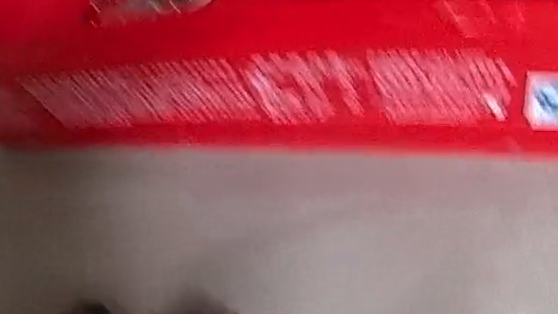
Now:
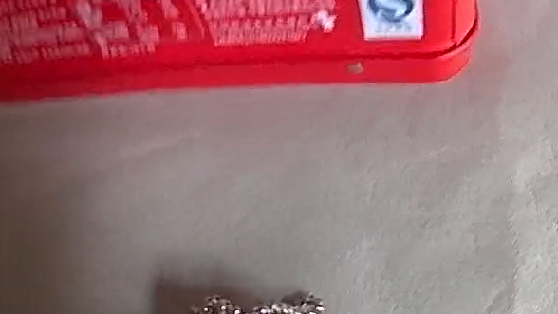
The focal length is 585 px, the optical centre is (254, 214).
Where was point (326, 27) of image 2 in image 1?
[496, 113]
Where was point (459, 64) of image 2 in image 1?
out of view
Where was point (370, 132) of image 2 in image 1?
[523, 206]
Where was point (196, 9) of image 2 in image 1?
[374, 89]
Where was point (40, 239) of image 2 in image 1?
[205, 294]
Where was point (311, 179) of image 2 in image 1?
[471, 251]
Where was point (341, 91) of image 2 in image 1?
[495, 163]
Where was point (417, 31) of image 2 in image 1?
out of view
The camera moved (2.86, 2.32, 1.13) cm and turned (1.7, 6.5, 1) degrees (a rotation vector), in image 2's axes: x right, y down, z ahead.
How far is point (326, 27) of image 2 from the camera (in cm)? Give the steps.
Same point in image 1: (496, 113)
Lens distortion: too large to triangulate
Depth by eye ≈ 14.2 cm
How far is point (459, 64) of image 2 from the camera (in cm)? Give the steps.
Same point in image 1: out of view, so can't triangulate
Depth by eye ≈ 15.0 cm
